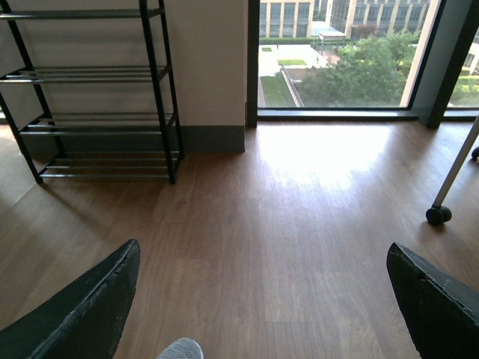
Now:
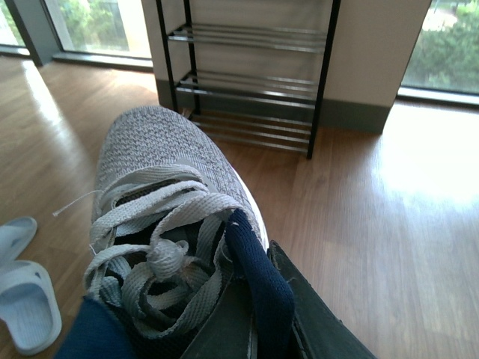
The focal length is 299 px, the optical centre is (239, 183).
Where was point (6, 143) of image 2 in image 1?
out of view
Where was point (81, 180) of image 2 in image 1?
out of view
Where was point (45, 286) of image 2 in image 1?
out of view
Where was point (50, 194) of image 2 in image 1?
out of view
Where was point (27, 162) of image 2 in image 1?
out of view
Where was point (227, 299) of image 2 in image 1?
on the gripper
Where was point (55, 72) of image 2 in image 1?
out of view
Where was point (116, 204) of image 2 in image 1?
out of view
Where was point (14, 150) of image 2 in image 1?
out of view
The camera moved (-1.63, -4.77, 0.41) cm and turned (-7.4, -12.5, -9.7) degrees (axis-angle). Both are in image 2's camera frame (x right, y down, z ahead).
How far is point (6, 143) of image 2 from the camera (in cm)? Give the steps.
Match in image 1: out of view, so can't triangulate
Depth by eye: about 108.4 cm
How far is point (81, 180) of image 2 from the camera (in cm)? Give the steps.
Match in image 1: out of view, so can't triangulate
Depth by eye: about 94.1 cm
